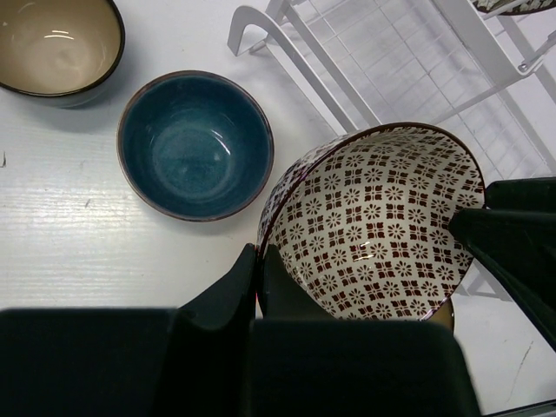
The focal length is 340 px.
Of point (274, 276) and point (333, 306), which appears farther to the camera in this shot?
point (333, 306)

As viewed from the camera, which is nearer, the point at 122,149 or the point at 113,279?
the point at 122,149

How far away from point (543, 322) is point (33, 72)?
0.418 meters

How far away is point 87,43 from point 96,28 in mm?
23

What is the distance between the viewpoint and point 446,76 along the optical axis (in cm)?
51.0

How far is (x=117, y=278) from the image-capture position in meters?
0.329

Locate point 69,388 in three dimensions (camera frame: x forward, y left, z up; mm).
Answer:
(30, 18, -16)

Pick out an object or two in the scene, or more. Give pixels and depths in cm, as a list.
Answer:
- blue bowl [195, 143]: 36.2 cm

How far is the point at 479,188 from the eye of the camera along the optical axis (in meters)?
0.156

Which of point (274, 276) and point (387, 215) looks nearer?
point (274, 276)

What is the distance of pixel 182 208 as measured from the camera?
1.070 ft

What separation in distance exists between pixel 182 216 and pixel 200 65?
0.192 metres

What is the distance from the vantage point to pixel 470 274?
471mm

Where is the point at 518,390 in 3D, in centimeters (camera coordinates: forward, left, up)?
(47.8, -34.3, -25.5)

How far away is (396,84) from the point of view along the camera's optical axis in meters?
0.476

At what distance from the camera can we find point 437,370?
0.030 m

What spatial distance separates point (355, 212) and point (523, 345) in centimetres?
47.7

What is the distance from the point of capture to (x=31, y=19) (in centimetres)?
30.5
